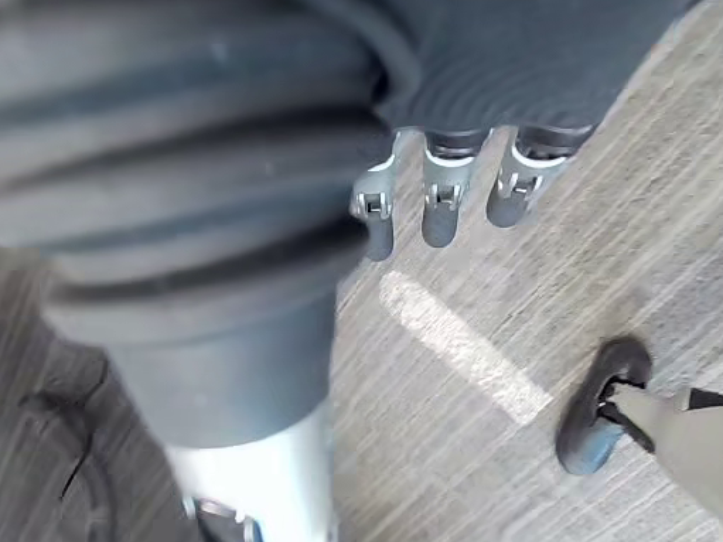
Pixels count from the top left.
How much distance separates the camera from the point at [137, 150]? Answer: The camera is 1.9in from the point at [137, 150].
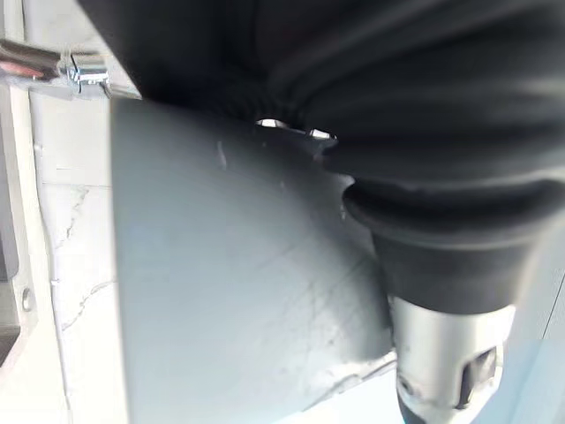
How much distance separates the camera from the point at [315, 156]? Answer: The camera is 3.3in from the point at [315, 156].
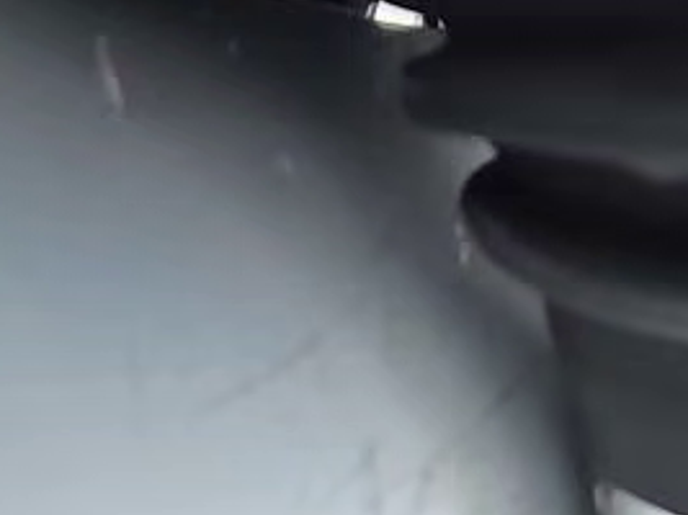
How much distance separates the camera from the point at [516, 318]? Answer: The camera is 3.3in from the point at [516, 318].
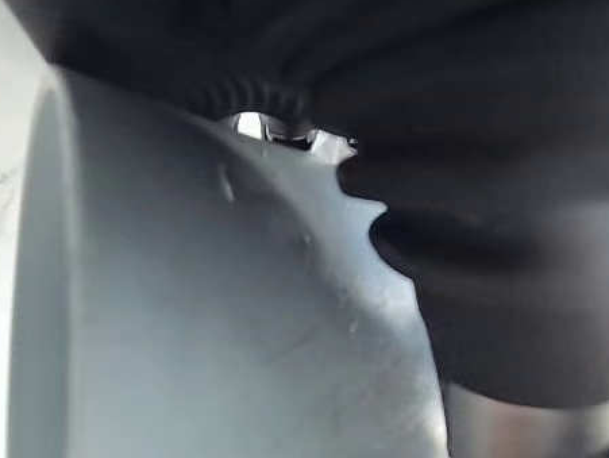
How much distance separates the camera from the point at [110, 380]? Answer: The camera is 2.3in from the point at [110, 380].
